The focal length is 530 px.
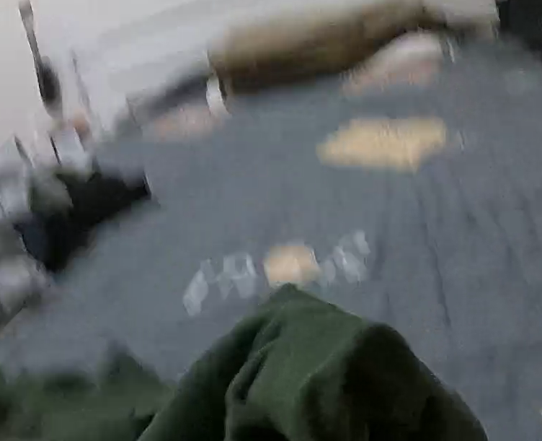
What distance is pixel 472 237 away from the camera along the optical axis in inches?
20.61

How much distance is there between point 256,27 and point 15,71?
115.6 cm

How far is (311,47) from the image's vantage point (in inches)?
55.73

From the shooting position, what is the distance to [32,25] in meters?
1.94

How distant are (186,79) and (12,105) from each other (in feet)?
3.02

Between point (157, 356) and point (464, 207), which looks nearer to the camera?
point (157, 356)

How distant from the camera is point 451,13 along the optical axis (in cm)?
156.8

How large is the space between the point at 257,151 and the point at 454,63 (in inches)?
25.90

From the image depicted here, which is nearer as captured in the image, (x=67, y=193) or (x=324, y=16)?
(x=67, y=193)

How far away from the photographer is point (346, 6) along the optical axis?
1.63 metres

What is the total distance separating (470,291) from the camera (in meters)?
0.45

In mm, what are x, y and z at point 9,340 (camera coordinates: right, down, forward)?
(-327, 134, 596)

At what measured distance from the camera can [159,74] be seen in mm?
1861

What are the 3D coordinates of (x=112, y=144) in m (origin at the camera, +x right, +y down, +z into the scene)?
(-0.469, -0.233, 1.529)

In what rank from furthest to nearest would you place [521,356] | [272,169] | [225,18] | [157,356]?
1. [225,18]
2. [272,169]
3. [157,356]
4. [521,356]

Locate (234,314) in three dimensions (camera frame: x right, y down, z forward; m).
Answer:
(-0.036, 0.091, 0.518)

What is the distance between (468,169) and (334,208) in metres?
0.19

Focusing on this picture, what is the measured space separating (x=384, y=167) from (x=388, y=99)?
418 millimetres

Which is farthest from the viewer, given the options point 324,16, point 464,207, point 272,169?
point 324,16

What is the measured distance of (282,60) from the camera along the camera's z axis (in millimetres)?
1435

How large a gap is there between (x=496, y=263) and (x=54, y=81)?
6.592 feet

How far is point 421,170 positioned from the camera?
2.384 ft

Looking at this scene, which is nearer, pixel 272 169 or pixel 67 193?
pixel 67 193
